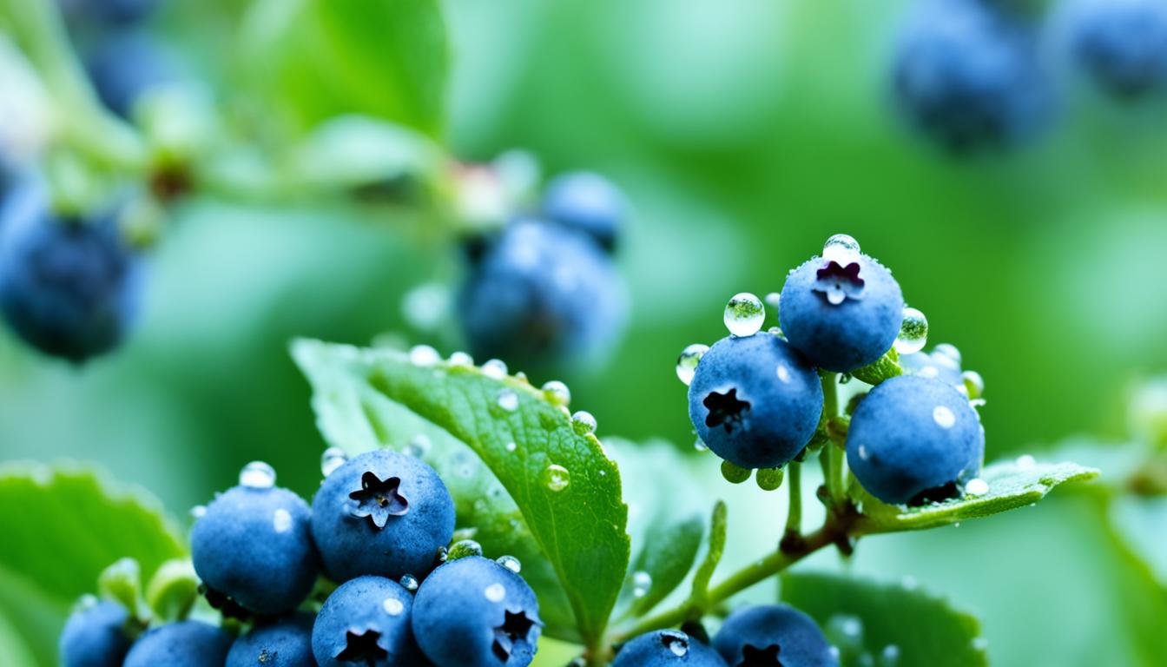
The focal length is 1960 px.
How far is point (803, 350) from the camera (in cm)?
18.2
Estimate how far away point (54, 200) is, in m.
0.284
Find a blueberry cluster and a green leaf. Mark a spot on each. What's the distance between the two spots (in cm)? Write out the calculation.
Blueberry cluster: at (807, 356), depth ≈ 18.3 cm
Green leaf: at (503, 450), depth ≈ 19.2 cm
Gap in the image plane ≈ 3.0 cm
Depth gap = 19.2 - 18.3 = 0.9 cm
Total distance = sqrt(gap in the image plane^2 + depth gap^2) = sqrt(3.0^2 + 0.9^2) = 3.1 cm
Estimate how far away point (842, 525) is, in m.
0.193
